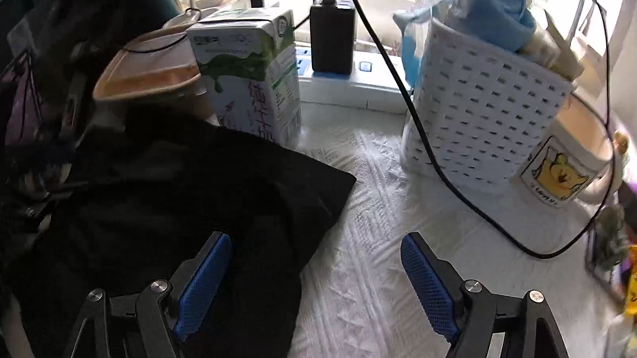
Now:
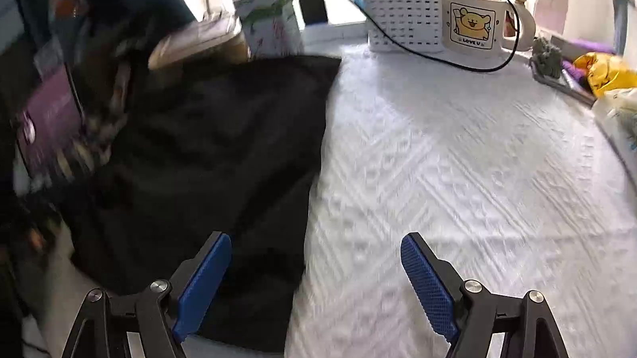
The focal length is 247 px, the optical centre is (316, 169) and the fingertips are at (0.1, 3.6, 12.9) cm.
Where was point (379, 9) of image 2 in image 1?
[442, 116]
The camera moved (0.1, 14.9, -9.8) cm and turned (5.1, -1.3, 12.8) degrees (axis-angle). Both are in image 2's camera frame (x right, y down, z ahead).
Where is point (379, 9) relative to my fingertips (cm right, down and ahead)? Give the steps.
Same point in image 1: (442, 116)
Lens distortion: too large to triangulate
Estimated depth ≈ 23.5 cm
Right of the camera ≈ 7.3 cm
Down from the camera ≈ -18.7 cm
From the fingertips = (right, down, depth) - fingertips = (7.3, -18.7, 23.5) - (0.1, 3.6, 12.9) = (7.2, -22.3, 10.6) cm
Between the fingers? no
